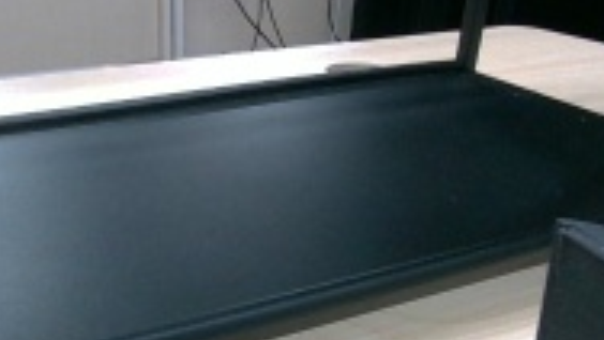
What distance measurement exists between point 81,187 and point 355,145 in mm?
141

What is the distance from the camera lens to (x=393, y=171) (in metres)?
0.336

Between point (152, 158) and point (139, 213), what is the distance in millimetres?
57

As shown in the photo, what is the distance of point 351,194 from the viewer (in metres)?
0.309

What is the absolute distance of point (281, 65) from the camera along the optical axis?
19.80 inches

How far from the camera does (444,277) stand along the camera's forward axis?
0.837 feet

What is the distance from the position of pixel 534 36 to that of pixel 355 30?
966mm

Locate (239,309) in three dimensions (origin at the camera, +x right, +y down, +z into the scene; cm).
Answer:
(-2.0, 4.4, 21.9)

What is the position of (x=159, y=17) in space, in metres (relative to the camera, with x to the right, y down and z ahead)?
(-0.333, -0.353, 1.601)

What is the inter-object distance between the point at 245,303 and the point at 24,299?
7.2 cm

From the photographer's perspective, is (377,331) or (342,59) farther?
(342,59)

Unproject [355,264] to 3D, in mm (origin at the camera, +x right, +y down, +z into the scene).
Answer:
(18, 34, 251)

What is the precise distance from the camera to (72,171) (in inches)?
12.02

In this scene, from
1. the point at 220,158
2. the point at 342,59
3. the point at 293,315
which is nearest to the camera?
the point at 293,315

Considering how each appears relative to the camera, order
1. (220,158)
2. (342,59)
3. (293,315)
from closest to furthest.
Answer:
(293,315) → (220,158) → (342,59)

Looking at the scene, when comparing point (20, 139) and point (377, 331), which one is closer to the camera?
point (377, 331)

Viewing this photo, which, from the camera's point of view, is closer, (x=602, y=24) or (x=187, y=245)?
(x=187, y=245)

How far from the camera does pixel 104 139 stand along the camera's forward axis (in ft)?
1.130

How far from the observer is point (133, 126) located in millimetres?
364

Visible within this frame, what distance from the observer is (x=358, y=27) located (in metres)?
1.617

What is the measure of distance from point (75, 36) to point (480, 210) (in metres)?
1.378

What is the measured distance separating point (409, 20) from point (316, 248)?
139.5 cm

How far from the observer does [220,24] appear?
1696 millimetres
